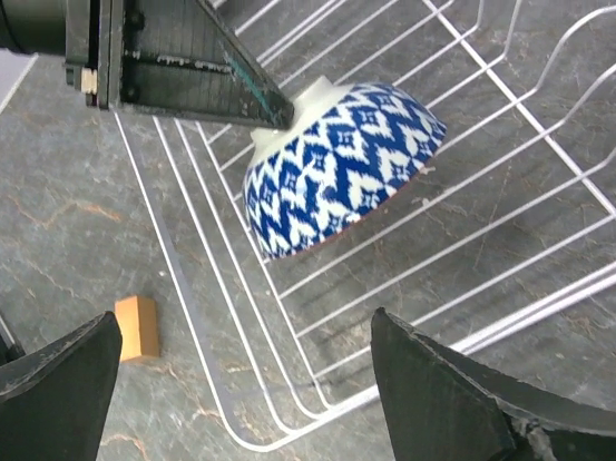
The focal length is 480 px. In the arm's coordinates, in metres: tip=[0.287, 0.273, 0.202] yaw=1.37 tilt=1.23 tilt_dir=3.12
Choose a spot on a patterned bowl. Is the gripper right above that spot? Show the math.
Patterned bowl: at (342, 166)
Where the gripper would land: (380, 373)
Error right in the picture ≈ 0.020 m (measured parallel to the ground, though from here the point appears left of the landing spot)
Error up in the picture ≈ 0.076 m
Picture right, in the arm's axes = (cos(yaw), sin(yaw)) = (cos(1.37), sin(1.37)) = (0.199, 0.980)
Picture up, in the arm's axes = (-sin(yaw), cos(yaw)) = (-0.980, 0.199)
Move = error right * picture right + error up * picture up = 0.020 * (0.199, 0.980) + 0.076 * (-0.980, 0.199) = (-0.070, 0.035) m
New position = tip + move = (0.287, 0.273) + (-0.070, 0.035) = (0.217, 0.308) m
Length of the move = sqrt((-0.070)^2 + 0.035^2) = 0.078 m
Lined up (within 0.02 m)? 0.078 >= 0.02, so no
